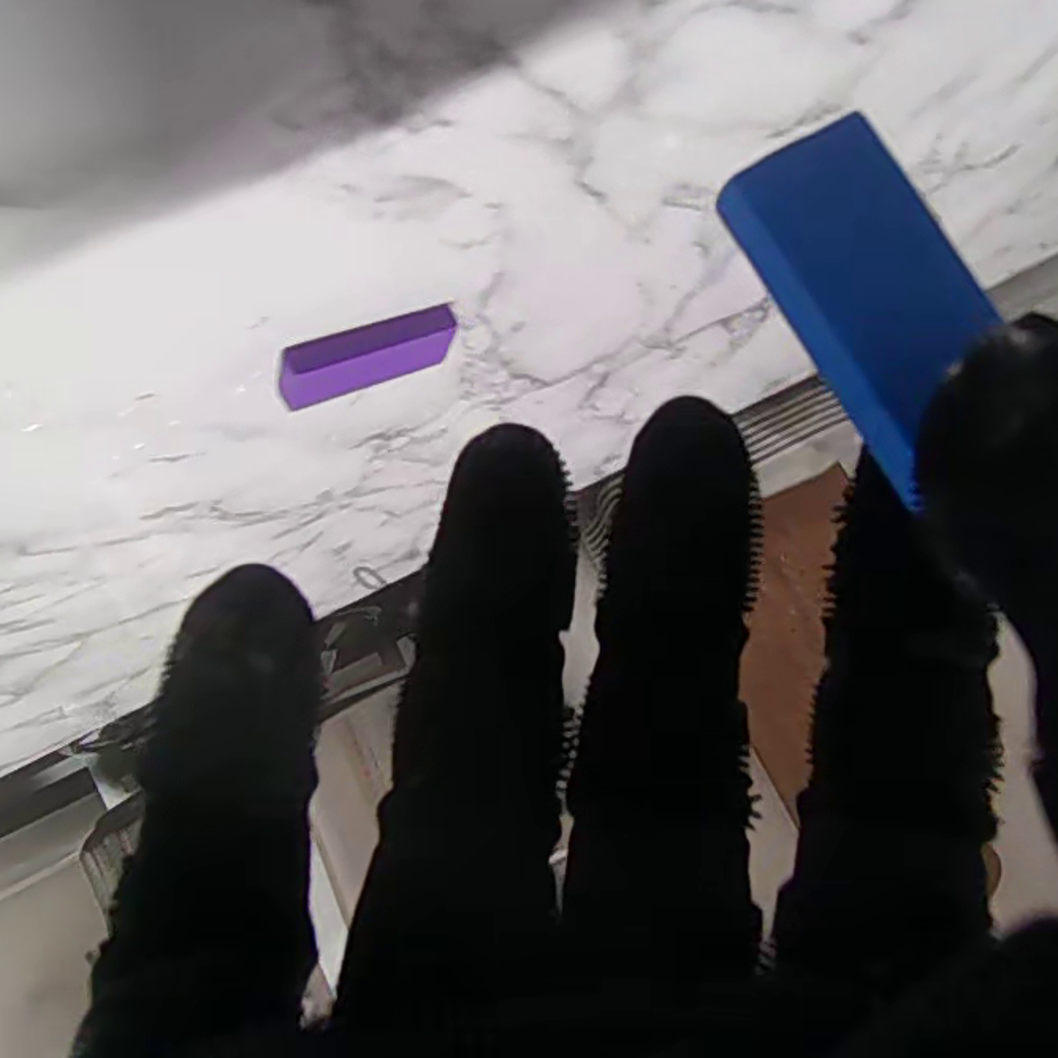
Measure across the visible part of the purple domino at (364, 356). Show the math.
True size ≈ 4.5 cm
Endpoints: (278, 383), (456, 328)
Apparent size = √((456 − 278)² + (383 − 328)²) = 186 px
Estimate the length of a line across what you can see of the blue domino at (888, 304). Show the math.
True size ≈ 1.9 cm
Endpoints: (809, 356), (960, 257)
Apparent size = √((960 − 809)² + (356 − 257)²) = 181 px
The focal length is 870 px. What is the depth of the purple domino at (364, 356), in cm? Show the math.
Distance = focal length × true size ÷ apparent size = 870 × 4.5 ÷ 186 = 21.0 cm
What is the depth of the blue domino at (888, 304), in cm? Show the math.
Distance = focal length × true size ÷ apparent size = 870 × 1.9 ÷ 181 = 9.1 cm
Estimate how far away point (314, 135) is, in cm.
13.6
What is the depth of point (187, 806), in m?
0.095
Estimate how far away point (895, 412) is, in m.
0.091
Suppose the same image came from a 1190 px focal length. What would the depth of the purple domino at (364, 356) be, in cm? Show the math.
Distance = focal length × true size ÷ apparent size = 1190 × 4.5 ÷ 186 = 28.8 cm
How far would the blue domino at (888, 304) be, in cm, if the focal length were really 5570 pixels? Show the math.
Distance = focal length × true size ÷ apparent size = 5570 × 1.9 ÷ 181 = 58.5 cm
